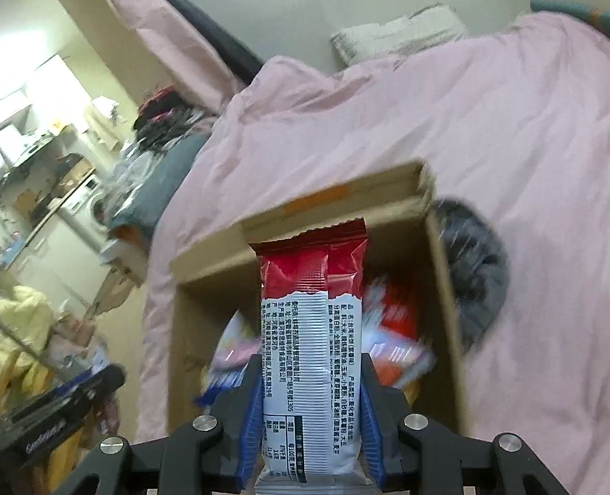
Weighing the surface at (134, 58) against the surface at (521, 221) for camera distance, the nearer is the surface at (521, 221).
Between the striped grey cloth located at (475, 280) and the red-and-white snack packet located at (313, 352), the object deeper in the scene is the striped grey cloth.
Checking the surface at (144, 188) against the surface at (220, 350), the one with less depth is the surface at (220, 350).
